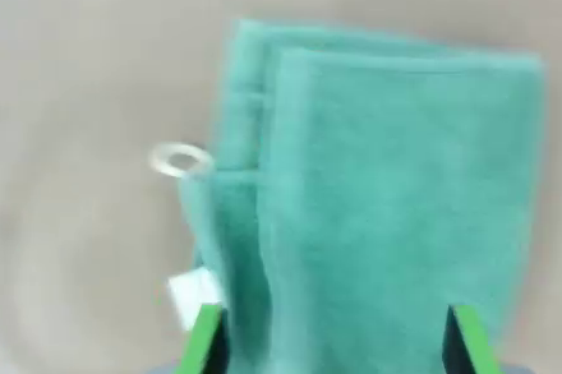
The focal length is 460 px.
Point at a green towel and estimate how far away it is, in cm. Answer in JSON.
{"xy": [376, 221], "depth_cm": 25.1}
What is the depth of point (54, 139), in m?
0.269
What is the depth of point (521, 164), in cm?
24.4
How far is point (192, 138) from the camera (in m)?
0.263
